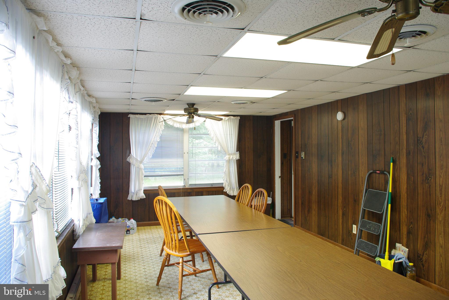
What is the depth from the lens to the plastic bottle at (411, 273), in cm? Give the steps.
Edges: (410, 262), (411, 279)
True size across the view ≈ 17.4 cm
Size in the image = √((411 − 410)² + (279 − 262)²) = 17 px
Focal length ≈ 340 px
Depth = focal length × true size ÷ size in the image = 340 × 17.4 ÷ 17 = 348.0 cm
